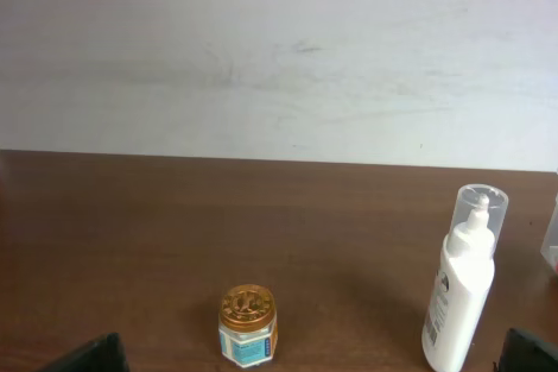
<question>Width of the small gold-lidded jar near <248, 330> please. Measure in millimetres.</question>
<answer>40 mm</answer>
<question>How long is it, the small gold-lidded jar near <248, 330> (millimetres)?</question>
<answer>60 mm</answer>
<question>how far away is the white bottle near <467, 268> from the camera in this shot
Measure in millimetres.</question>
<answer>239 mm</answer>
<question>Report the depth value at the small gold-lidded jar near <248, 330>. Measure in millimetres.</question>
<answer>266 mm</answer>
